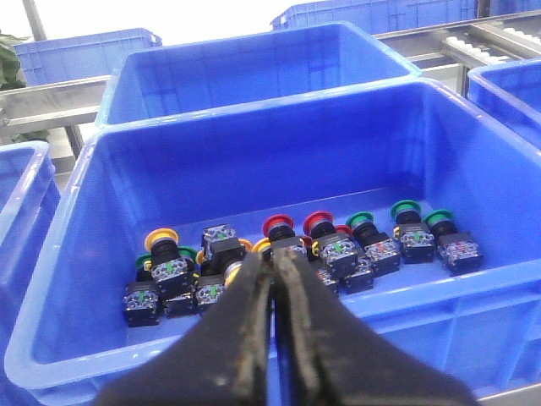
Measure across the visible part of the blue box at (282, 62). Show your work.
Real span: about 43.0 cm
Edges: (106, 91), (386, 46)
Span in pixels = sqrt((386 - 106)^2 + (91 - 46)^2) = 284 px
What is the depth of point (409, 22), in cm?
155.0
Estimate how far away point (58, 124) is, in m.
1.104
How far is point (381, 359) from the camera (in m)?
0.064
